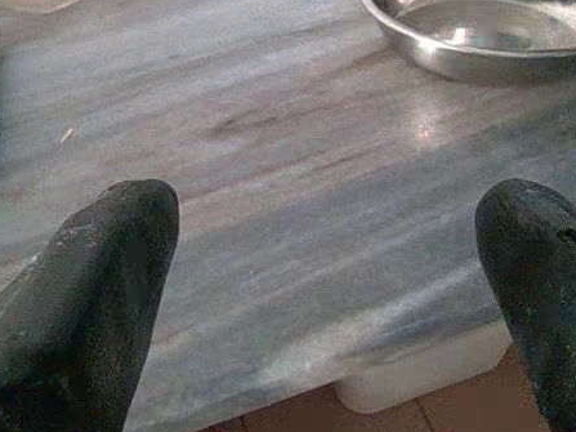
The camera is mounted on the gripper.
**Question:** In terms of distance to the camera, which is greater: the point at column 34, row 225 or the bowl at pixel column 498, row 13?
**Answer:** The bowl at pixel column 498, row 13

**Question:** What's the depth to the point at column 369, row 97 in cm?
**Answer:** Approximately 23.3 cm

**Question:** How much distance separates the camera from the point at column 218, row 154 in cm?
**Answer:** Approximately 21.3 cm

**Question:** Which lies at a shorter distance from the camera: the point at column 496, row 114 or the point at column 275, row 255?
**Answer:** The point at column 275, row 255

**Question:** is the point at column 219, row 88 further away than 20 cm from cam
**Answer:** Yes

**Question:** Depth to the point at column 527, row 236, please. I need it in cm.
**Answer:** Approximately 8.3 cm

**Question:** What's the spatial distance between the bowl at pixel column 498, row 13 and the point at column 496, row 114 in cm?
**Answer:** Approximately 9.4 cm

